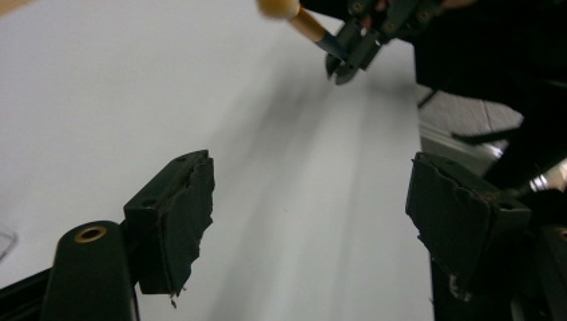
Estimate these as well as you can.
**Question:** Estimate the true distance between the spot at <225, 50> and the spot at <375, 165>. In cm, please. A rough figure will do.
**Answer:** 23 centimeters

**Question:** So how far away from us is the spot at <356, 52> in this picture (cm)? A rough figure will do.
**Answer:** 20 centimeters

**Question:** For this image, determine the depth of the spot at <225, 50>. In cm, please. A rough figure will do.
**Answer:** 37 centimeters

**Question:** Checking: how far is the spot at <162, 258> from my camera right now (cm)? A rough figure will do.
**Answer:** 7 centimeters

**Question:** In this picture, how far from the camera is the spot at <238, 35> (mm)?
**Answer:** 396 millimeters

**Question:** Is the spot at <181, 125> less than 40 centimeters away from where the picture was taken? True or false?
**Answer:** True

